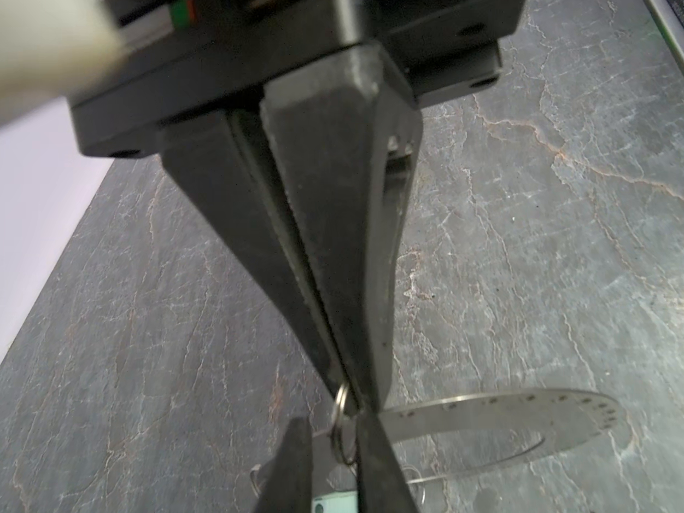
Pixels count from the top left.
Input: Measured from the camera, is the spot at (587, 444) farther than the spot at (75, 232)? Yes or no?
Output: no
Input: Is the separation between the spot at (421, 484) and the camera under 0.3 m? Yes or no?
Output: yes
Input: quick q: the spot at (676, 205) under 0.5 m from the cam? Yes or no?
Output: yes
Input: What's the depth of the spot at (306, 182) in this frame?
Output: 0.07 m
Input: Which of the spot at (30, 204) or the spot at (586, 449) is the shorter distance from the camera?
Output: the spot at (586, 449)
